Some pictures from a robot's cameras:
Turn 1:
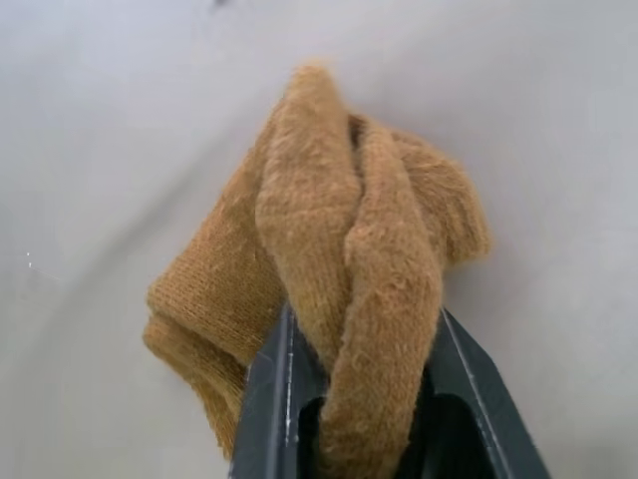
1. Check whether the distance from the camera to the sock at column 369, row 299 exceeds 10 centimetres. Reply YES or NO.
NO
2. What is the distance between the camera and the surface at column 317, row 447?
5.7 centimetres
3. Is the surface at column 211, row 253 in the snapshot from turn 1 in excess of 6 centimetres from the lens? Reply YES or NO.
YES
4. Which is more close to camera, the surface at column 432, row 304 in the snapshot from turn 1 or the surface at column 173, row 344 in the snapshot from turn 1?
The surface at column 432, row 304 in the snapshot from turn 1
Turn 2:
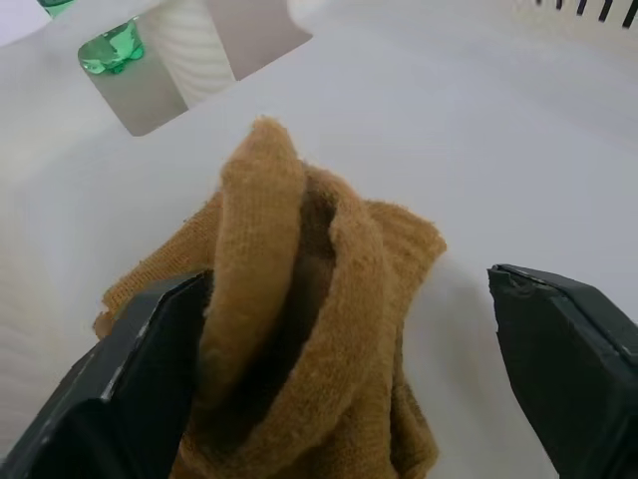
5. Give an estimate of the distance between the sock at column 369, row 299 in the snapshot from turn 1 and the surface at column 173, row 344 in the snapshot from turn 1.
5.3 centimetres
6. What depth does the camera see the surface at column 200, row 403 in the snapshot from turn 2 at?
7.7 centimetres
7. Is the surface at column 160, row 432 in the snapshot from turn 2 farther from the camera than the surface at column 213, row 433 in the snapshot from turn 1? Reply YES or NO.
NO
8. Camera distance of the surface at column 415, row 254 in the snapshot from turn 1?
6.4 centimetres
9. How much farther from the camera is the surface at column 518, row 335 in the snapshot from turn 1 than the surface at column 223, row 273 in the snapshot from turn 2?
2.0 centimetres
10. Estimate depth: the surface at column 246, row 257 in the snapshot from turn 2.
7.4 centimetres
